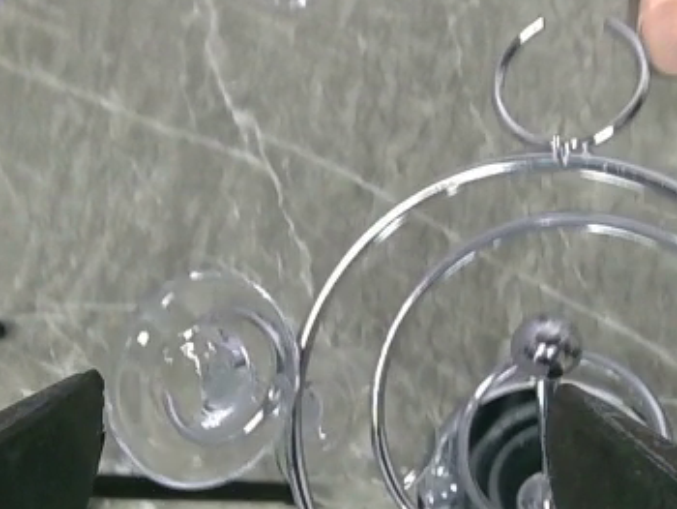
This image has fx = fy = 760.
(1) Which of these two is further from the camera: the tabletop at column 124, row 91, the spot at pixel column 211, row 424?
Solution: The tabletop at column 124, row 91
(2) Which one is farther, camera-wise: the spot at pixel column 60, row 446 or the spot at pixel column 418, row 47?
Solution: The spot at pixel column 418, row 47
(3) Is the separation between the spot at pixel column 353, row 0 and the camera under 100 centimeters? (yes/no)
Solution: Yes
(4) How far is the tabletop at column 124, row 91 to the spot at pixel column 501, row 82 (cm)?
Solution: About 29.6 centimeters
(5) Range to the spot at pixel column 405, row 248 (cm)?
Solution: About 49.7 centimeters
